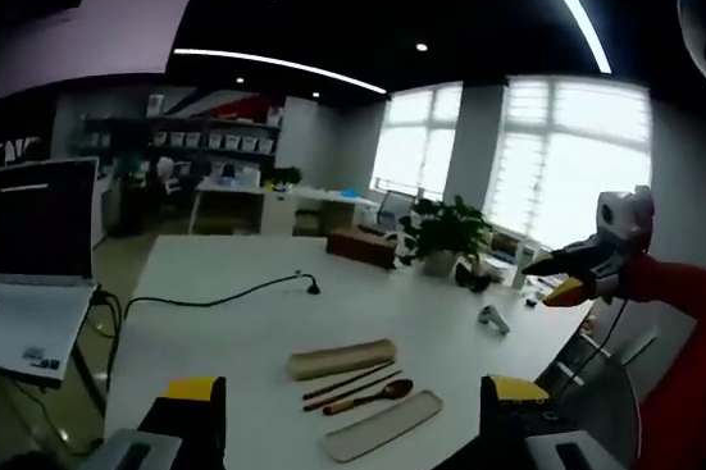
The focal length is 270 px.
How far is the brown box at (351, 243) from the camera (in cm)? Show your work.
Physical size ≈ 30.5 cm
Opposite edges: (328, 237), (394, 256)
Size in pixels = √((394 − 328)² + (256 − 237)²) = 69 px
Depth = focal length × physical size / size in pixels = 270 × 30.5 / 69 = 119.3 cm
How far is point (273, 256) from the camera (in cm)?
101.5
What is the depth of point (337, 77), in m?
4.047
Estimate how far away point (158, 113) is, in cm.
310.9
